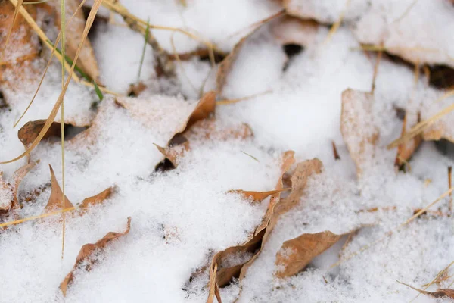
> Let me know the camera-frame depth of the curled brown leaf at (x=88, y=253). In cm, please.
26.9 cm
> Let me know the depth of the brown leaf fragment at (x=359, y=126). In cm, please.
31.0 cm
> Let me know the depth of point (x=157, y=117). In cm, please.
30.1 cm
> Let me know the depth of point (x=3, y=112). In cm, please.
29.6 cm
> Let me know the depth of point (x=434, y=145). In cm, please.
32.5 cm
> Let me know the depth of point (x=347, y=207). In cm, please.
29.8 cm
